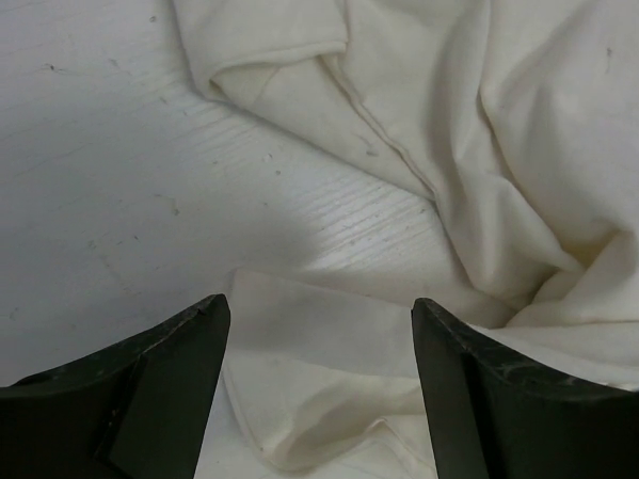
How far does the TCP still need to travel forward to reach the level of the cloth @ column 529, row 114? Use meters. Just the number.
0.081
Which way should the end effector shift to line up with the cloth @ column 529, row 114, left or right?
right
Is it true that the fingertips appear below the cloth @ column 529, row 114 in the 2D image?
yes
